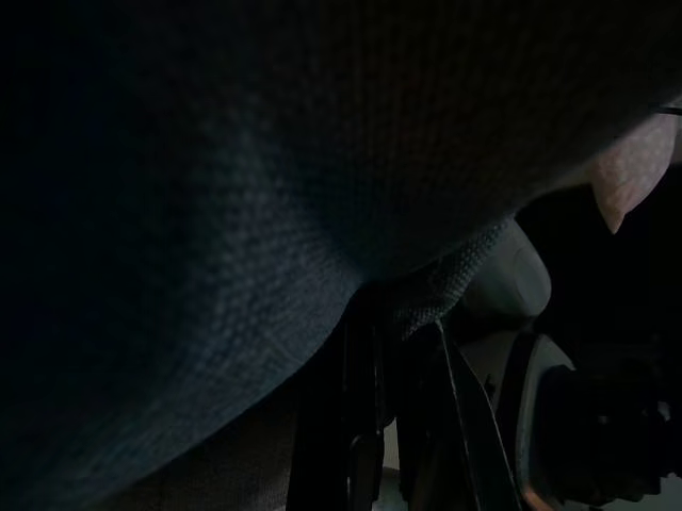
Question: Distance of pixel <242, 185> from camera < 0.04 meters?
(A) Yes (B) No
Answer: B

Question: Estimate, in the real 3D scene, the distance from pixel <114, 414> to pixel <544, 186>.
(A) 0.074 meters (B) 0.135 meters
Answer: A

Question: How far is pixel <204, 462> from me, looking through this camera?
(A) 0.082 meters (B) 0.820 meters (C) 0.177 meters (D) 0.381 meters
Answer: A

